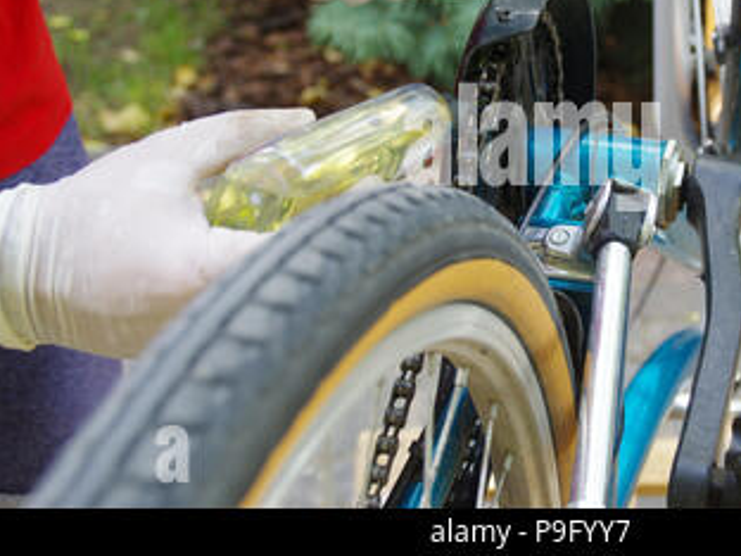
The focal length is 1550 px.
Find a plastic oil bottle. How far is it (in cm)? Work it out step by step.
Pixel: (333, 160)
Edges: (205, 210), (450, 115)
Size in the image = √((450 - 205)² + (210 - 115)²) = 263 px
Physical size ≈ 11.8 cm
Depth = focal length × physical size / size in the image = 1550 × 11.8 / 263 = 69.5 cm
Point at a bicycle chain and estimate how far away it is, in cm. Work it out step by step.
Pixel: (393, 428)
Edges: (369, 507), (414, 357)
Size in the image = √((414 - 369)² + (507 - 357)²) = 157 px
Physical size ≈ 7.5 cm
Depth = focal length × physical size / size in the image = 1550 × 7.5 / 157 = 74.0 cm
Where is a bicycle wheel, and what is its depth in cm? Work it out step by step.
Pixel: (345, 371)
Edges: (32, 500), (554, 314)
Size in the image = √((554 - 32)² + (500 - 314)²) = 554 px
Physical size ≈ 21.6 cm
Depth = focal length × physical size / size in the image = 1550 × 21.6 / 554 = 60.4 cm
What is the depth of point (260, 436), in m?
0.560
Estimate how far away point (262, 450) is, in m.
0.561
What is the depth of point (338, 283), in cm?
58.9
